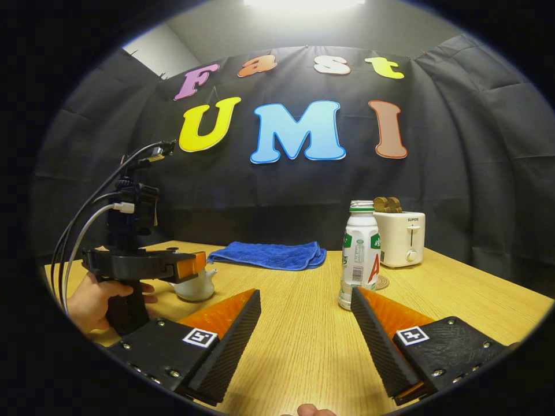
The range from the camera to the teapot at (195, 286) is 279 millimeters.
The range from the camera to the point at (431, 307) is 181 millimeters.
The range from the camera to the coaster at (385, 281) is 322 millimeters.
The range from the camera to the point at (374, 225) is 230 millimeters.
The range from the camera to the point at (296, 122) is 630 millimeters.
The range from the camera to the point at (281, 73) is 667 millimeters.
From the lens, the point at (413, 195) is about 563 millimeters away.
